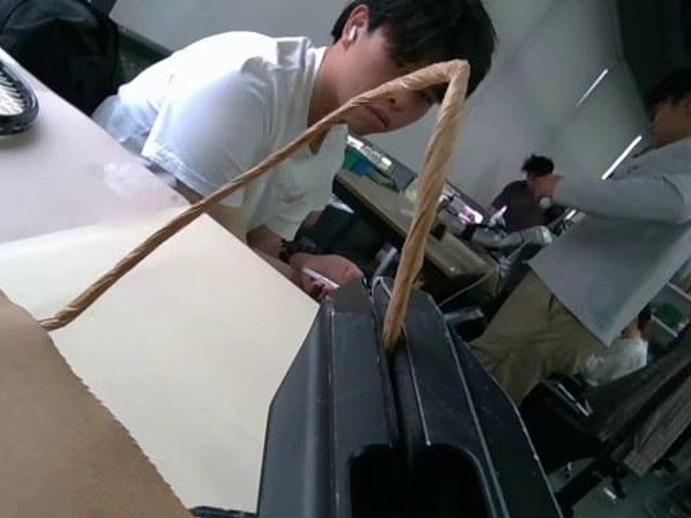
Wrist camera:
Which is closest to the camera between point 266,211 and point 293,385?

point 293,385

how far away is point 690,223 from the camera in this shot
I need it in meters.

around 1.258 meters

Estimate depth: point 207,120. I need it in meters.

around 0.730 meters

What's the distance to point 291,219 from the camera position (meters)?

around 1.007 meters

